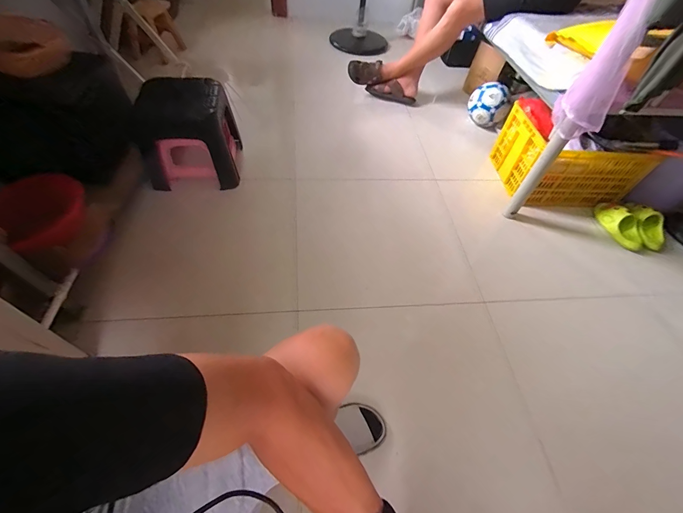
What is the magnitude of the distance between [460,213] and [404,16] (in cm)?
175.8

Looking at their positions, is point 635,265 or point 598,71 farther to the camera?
point 635,265

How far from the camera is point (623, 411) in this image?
3.103 feet

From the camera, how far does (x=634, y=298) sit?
112.5 centimetres

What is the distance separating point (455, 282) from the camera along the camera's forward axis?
1.105 m

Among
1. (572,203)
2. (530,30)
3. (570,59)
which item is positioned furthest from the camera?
(572,203)

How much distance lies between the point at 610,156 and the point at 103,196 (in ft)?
5.789

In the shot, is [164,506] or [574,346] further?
[574,346]

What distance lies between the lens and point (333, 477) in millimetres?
326

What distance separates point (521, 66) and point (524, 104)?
0.504 ft

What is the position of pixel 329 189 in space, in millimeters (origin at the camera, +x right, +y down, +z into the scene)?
(-48, -267, 1303)

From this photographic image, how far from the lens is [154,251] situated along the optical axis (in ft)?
4.523

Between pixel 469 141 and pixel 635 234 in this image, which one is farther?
pixel 469 141

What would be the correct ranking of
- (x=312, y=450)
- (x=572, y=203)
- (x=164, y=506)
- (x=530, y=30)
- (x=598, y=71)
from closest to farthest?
(x=312, y=450) → (x=164, y=506) → (x=598, y=71) → (x=530, y=30) → (x=572, y=203)

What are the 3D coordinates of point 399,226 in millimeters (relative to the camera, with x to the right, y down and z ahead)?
(217, -112, 1228)

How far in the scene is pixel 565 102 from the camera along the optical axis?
94.9 centimetres

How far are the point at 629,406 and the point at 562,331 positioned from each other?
253 millimetres

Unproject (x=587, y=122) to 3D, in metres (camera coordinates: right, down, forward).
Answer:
(0.690, -0.377, 0.920)

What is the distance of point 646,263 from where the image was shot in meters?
1.247

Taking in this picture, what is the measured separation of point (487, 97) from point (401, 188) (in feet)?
2.299

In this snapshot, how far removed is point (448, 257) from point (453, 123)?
99.8 cm

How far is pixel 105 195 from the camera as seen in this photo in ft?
3.636

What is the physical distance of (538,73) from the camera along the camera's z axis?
1107 millimetres
